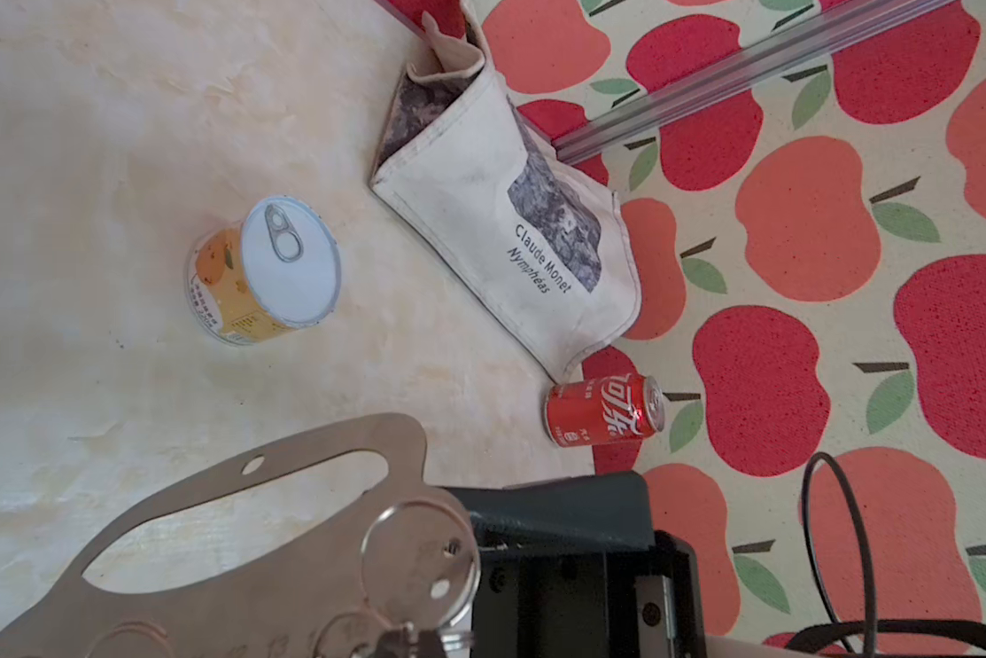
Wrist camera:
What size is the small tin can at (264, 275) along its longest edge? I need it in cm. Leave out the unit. 9.4
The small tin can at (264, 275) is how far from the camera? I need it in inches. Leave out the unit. 13.2
